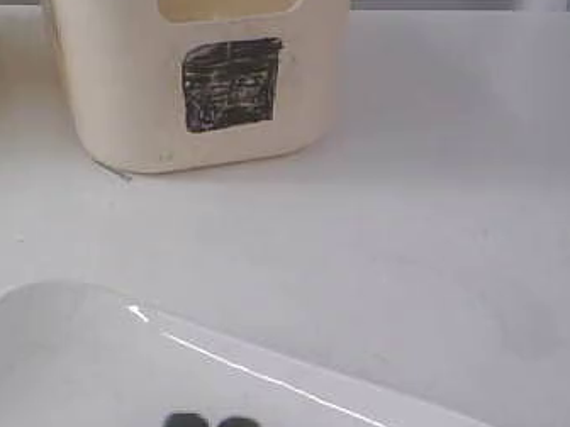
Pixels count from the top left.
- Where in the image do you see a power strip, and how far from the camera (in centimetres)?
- I can't answer that: there isn't a power strip in the photo.
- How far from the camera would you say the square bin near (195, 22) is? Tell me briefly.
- Roughly 44.2 cm.
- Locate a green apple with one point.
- I can't see the green apple here.
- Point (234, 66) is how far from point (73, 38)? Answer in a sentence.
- I get 9.0 cm.
